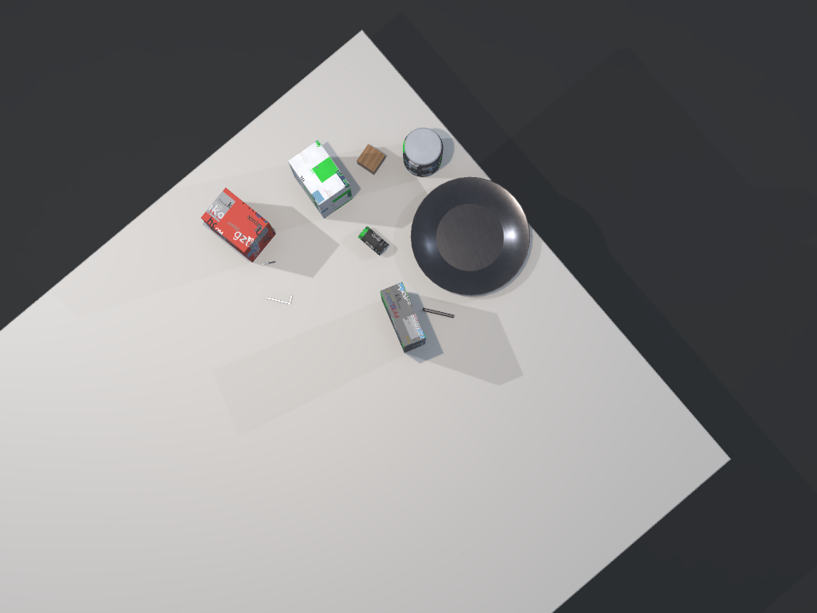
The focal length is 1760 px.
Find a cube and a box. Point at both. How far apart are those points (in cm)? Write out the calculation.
Cube: at (371, 159), depth ≈ 307.8 cm
Box: at (403, 317), depth ≈ 291.4 cm
Offset in the image plane ≈ 28.2 cm
Depth offset = 307.8 − 291.4 = 16.4 cm
Straight-line distance = √(offset in the image plane² + depth offset²) = √(28.2² + 16.4²) = 32.6 cm
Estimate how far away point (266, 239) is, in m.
3.046
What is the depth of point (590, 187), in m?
3.882
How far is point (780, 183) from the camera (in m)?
3.882
